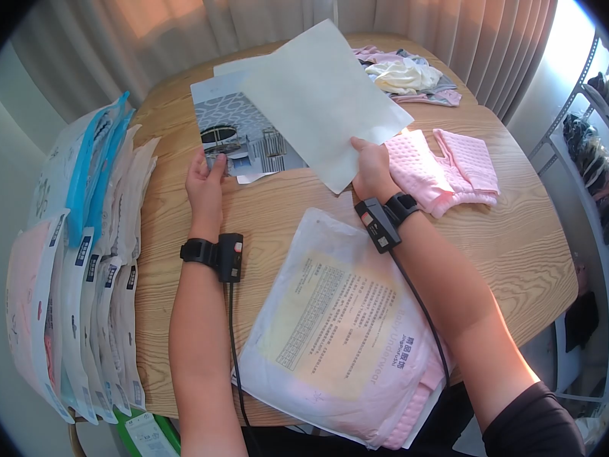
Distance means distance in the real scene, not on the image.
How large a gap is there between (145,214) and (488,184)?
2.307 feet

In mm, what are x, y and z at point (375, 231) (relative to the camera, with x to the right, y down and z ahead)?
(88, 4, 282)

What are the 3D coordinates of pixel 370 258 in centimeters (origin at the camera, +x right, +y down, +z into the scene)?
(9.3, 4.2, 32.2)

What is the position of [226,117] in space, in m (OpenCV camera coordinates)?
(-0.126, -0.180, 0.335)

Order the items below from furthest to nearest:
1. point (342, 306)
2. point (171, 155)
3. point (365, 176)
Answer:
point (171, 155)
point (365, 176)
point (342, 306)

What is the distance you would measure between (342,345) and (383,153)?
0.279 m

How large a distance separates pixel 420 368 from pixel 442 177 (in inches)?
11.76

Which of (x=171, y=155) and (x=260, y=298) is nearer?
(x=260, y=298)

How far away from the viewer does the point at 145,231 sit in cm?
40.7

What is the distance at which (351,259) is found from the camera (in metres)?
0.325

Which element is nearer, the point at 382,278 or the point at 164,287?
the point at 382,278

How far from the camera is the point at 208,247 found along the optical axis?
0.320 m

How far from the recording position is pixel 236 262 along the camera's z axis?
0.317 meters

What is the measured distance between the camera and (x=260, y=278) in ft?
1.130

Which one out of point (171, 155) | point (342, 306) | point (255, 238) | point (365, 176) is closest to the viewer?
point (342, 306)

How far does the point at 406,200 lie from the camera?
0.296 metres

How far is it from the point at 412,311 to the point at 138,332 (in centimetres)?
46.7

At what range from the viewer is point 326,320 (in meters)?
0.286

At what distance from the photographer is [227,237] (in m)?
0.313

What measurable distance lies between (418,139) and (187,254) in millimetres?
452

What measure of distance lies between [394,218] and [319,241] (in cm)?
11.2

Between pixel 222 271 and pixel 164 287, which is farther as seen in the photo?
pixel 164 287

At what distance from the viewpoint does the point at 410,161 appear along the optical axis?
0.375 m
